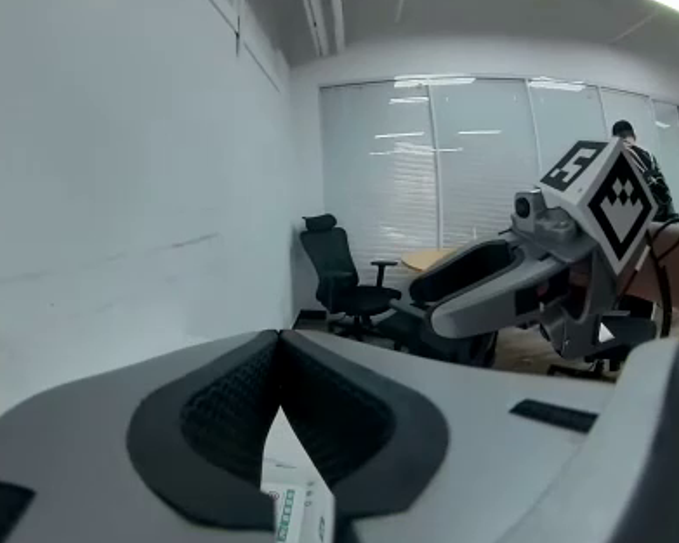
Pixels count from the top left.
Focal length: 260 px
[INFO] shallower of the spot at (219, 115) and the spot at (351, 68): the spot at (219, 115)
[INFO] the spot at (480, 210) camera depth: 2.30 m
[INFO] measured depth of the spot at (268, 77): 1.42 m
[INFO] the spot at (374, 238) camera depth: 2.41 m
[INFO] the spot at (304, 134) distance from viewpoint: 2.11 m
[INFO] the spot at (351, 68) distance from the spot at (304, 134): 0.77 m
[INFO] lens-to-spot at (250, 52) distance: 1.09 m
